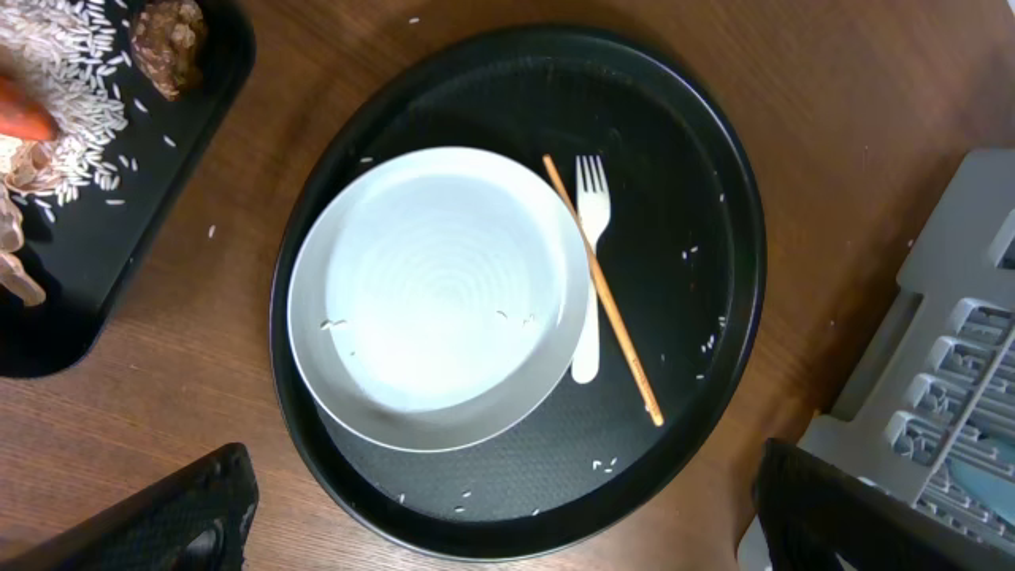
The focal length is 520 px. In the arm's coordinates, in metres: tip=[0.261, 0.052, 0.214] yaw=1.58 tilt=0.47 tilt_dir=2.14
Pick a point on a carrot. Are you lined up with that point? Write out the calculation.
Carrot: at (26, 119)
Going straight down, the gripper lands at: (355, 267)
Error right in the image ≈ -0.134 m
Error up in the image ≈ 0.074 m
Image right, in the arm's axes = (cos(yaw), sin(yaw)) = (cos(1.58), sin(1.58)) = (-0.009, 1.000)
Image up, in the arm's axes = (-sin(yaw), cos(yaw)) = (-1.000, -0.009)
Move = error right × image right + error up × image up = -0.134 × (-0.009, 1.000) + 0.074 × (-1.000, -0.009) = (-0.073, -0.135) m
New position = tip + move = (0.261, 0.052) + (-0.073, -0.135) = (0.188, -0.083) m
Distance to move = √((-0.073)² + (-0.135)²) = 0.153 m
Lined up (within 0.02 m)? 0.153 ≥ 0.02, so no
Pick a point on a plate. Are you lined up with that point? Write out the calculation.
Plate: at (438, 291)
Going straight down, the gripper lands at: (355, 267)
Error right in the image ≈ 0.049 m
Error up in the image ≈ -0.018 m
Image right, in the arm's axes = (cos(yaw), sin(yaw)) = (cos(1.58), sin(1.58)) = (-0.009, 1.000)
Image up, in the arm's axes = (-sin(yaw), cos(yaw)) = (-1.000, -0.009)
Move = error right × image right + error up × image up = 0.049 × (-0.009, 1.000) + (-0.018) × (-1.000, -0.009) = (0.018, 0.049) m
New position = tip + move = (0.261, 0.052) + (0.018, 0.049) = (0.279, 0.101) m
Distance to move = √(0.018² + 0.049²) = 0.052 m
Lined up (within 0.02 m)? 0.052 ≥ 0.02, so no
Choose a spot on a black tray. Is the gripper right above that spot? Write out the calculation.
Black tray: at (530, 92)
Going straight down, the gripper lands at: (355, 267)
Error right in the image ≈ 0.109 m
Error up in the image ≈ 0.103 m
Image right, in the arm's axes = (cos(yaw), sin(yaw)) = (cos(1.58), sin(1.58)) = (-0.009, 1.000)
Image up, in the arm's axes = (-sin(yaw), cos(yaw)) = (-1.000, -0.009)
Move = error right × image right + error up × image up = 0.109 × (-0.009, 1.000) + 0.103 × (-1.000, -0.009) = (-0.104, 0.108) m
New position = tip + move = (0.261, 0.052) + (-0.104, 0.108) = (0.157, 0.160) m
Distance to move = √((-0.104)² + 0.108²) = 0.150 m
Lined up (within 0.02 m)? 0.150 ≥ 0.02, so no
